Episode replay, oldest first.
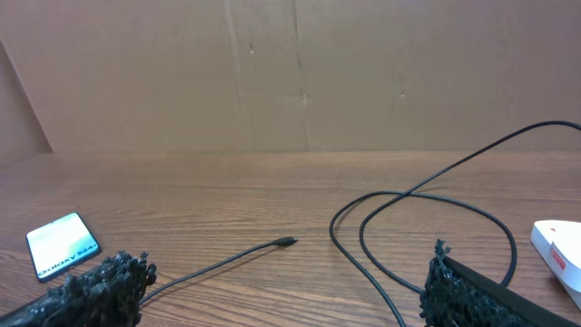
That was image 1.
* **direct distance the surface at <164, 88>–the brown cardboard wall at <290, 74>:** 31.7 cm.
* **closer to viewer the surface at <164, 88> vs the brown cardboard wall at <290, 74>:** The brown cardboard wall at <290, 74>.
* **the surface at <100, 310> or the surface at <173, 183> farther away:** The surface at <173, 183>.
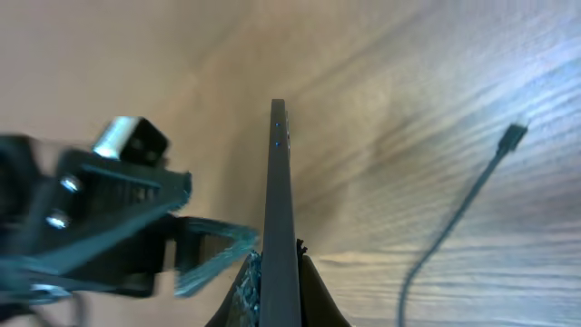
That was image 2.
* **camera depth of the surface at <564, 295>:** 21.8 cm.
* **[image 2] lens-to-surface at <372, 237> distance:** 32.0 cm.
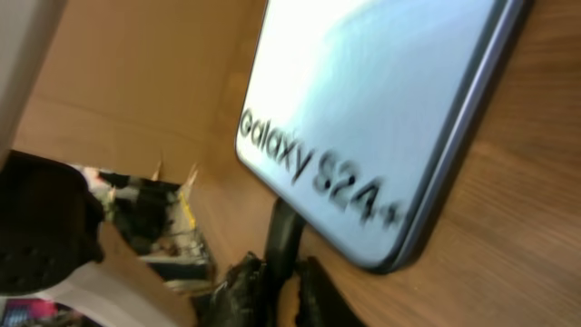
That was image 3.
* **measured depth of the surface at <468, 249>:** 27.0 cm.
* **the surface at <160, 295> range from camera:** 31.6 cm.
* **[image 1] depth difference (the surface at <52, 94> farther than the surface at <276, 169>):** 21.5 cm.
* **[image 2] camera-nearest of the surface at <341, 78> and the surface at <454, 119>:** The surface at <454, 119>.
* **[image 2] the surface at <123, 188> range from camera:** 16.0 cm.
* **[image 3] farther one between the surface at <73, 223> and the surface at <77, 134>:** The surface at <77, 134>.
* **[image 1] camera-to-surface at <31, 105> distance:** 85.5 cm.
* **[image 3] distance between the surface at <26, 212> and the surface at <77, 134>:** 66.2 cm.
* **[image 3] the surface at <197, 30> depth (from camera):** 80.9 cm.
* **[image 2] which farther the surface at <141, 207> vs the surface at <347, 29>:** The surface at <347, 29>.
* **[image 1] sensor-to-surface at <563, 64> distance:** 46.9 cm.
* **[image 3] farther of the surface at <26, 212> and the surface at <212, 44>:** The surface at <212, 44>.
